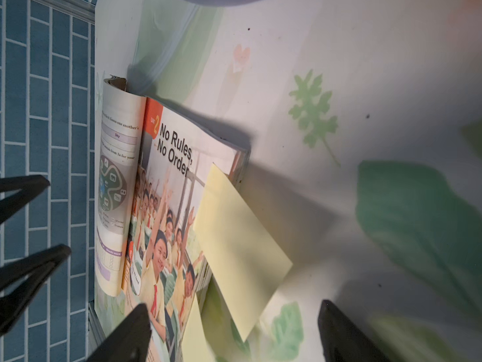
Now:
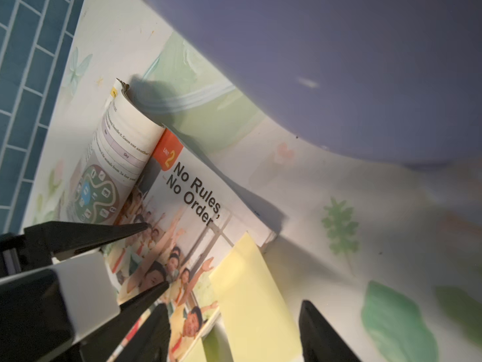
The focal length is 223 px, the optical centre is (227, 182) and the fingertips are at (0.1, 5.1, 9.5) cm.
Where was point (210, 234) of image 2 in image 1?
[189, 183]
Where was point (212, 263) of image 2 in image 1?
[193, 213]
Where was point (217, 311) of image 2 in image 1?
[203, 262]
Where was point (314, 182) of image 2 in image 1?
[275, 69]
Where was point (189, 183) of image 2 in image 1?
[170, 140]
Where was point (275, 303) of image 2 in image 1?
[252, 230]
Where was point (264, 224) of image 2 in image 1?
[228, 146]
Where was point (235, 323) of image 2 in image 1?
[220, 267]
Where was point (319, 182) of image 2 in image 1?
[280, 65]
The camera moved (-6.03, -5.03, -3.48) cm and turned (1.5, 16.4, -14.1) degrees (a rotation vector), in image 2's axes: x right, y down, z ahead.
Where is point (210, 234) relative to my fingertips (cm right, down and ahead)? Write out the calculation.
In image 1: (189, 183)
Lens distortion: small
With the camera's turn undone = (189, 183) rotated by (-1.5, -16.4, 14.1) degrees = (119, 171)
Disparity in x = 119 - 210 = -91 px
Pixels from centre = 119 - 227 = -108 px
Depth = (focal length × move right - pixels from centre × move ahead) / disparity = (223 × (-6.03) - (-108) × (-3.48)) / (-91) = (-1344.69 - 375.84) / (-91) = -1720.53 / (-91) = 18.9 cm
Right of the camera ≈ -1.4 cm
Down from the camera ≈ 4.1 cm
From the fingertips = (right, down, depth) - fingertips = (-1.4, 4.1, 18.9) - (0.1, 5.1, 9.5) = (-1.5, -1.0, 9.4) cm
Between the fingers? no
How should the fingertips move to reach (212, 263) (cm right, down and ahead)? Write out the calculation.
In image 1: (193, 213)
Lens distortion: small
With the camera's turn undone = (193, 213) rotated by (-1.5, -16.4, 14.1) degrees = (115, 204)
Disparity in x = 115 - 212 = -97 px
Pixels from centre = 115 - 227 = -112 px
Depth = (focal length × move right - pixels from centre × move ahead) / disparity = (223 × (-6.03) - (-112) × (-3.48)) / (-97) = (-1344.69 - 389.76) / (-97) = -1734.45 / (-97) = 17.9 cm
Right of the camera ≈ -1.2 cm
Down from the camera ≈ 6.0 cm
From the fingertips = (right, down, depth) - fingertips = (-1.2, 6.0, 17.9) - (0.1, 5.1, 9.5) = (-1.3, 0.9, 8.4) cm
Between the fingers? no
